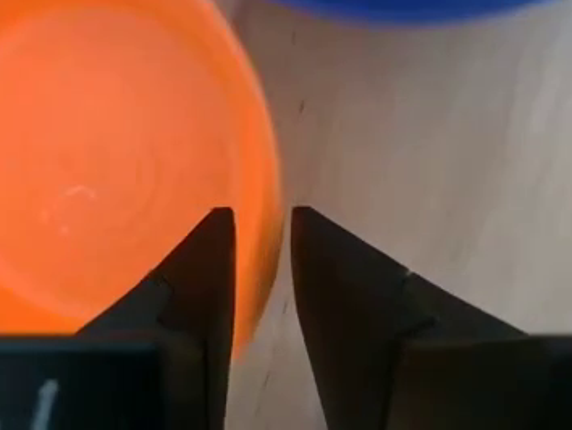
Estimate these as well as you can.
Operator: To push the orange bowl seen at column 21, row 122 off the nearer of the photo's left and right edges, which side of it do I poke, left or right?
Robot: Right
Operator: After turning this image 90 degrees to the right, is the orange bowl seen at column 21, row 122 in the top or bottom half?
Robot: Top
